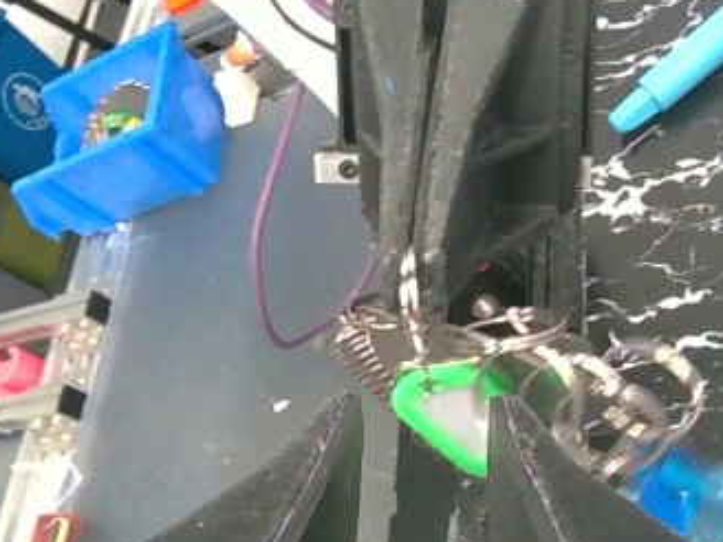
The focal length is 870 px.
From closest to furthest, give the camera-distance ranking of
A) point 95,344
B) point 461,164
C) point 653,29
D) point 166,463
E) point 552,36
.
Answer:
point 461,164 < point 552,36 < point 653,29 < point 166,463 < point 95,344

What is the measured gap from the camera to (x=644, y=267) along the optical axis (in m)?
0.611

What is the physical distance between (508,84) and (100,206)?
84.8 cm

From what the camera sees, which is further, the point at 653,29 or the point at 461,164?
the point at 653,29

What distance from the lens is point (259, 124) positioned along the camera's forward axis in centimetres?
96.8

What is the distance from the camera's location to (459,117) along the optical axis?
0.187m

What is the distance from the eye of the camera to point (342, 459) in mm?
112

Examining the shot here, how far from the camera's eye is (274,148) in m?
0.931

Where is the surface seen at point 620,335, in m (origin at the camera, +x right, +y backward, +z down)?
(0.183, -0.596, 0.046)

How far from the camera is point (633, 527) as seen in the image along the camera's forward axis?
84mm

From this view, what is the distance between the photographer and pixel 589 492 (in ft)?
0.311

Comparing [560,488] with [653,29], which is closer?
[560,488]

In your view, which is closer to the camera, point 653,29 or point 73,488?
point 653,29

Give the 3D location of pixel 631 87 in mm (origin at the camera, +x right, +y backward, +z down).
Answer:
(222, -696, -151)

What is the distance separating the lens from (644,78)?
65.4 centimetres

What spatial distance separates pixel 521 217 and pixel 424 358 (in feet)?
0.195

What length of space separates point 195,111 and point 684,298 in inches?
22.74

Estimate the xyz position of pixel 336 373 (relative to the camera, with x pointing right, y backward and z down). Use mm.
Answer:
(-20, -730, 86)

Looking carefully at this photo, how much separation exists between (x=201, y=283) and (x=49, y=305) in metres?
0.211

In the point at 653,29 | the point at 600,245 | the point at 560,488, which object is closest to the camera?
the point at 560,488

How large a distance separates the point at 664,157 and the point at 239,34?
0.541m

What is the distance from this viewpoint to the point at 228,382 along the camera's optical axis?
0.800 meters

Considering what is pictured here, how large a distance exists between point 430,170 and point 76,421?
0.795 metres
